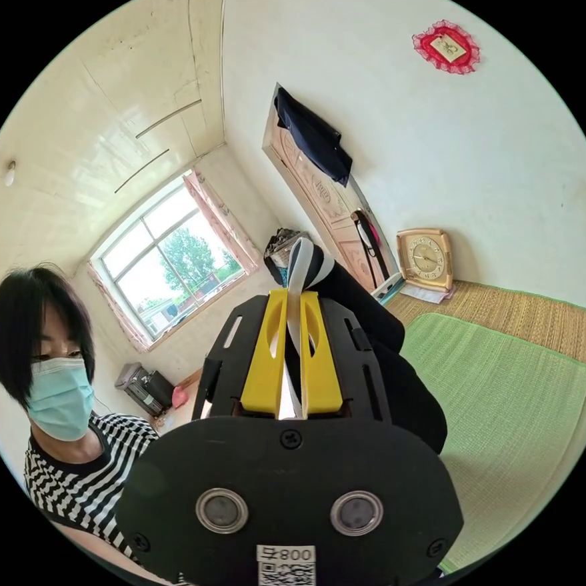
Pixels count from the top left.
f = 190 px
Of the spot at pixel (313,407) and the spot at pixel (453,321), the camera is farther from the spot at pixel (453,321).
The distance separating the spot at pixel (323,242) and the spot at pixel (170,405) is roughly 3.99 m.
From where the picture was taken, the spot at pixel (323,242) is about 2.23 m away.
